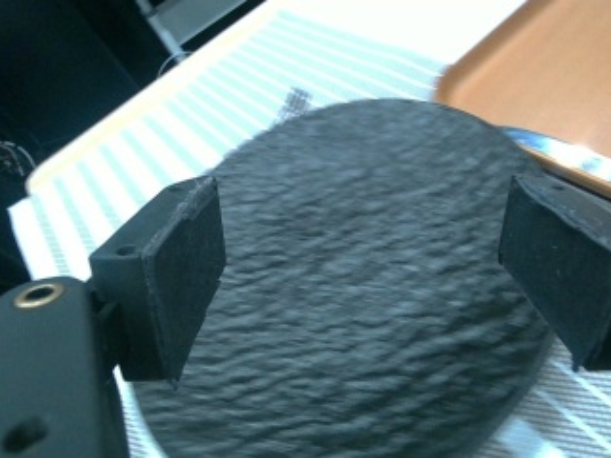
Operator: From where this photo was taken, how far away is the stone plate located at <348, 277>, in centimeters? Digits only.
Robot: 19.4
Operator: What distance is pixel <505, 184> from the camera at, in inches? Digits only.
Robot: 7.1
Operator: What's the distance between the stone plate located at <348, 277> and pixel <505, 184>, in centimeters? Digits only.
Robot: 8.3
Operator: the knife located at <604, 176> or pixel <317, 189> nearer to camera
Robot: knife located at <604, 176>
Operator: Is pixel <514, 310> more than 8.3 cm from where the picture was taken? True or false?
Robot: True
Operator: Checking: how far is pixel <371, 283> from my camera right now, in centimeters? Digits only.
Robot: 18.8
